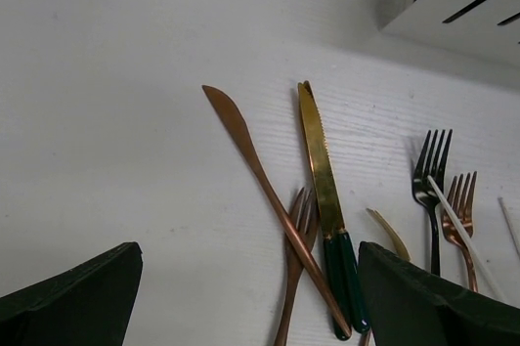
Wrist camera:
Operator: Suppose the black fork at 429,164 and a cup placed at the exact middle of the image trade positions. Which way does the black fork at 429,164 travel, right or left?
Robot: left
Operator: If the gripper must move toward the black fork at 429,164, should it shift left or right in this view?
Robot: right
